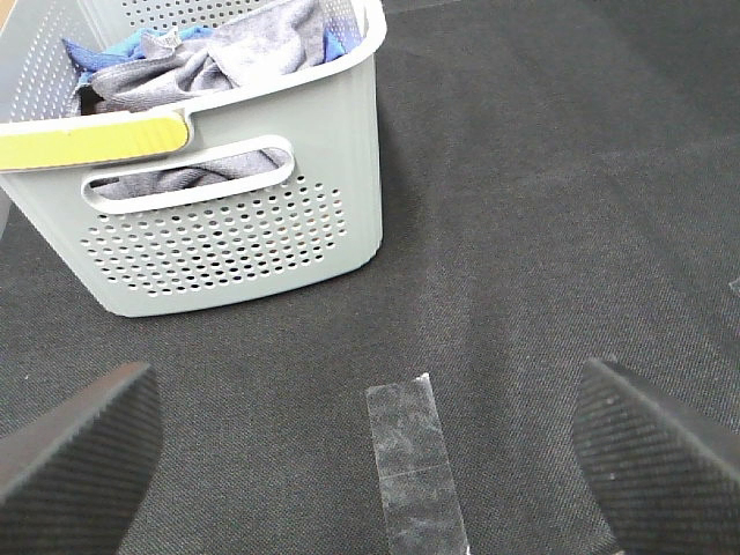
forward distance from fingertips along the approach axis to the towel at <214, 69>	40.0 centimeters
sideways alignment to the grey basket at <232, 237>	left: 8.7 centimeters
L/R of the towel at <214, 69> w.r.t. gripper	left
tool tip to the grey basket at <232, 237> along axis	26.3 centimeters
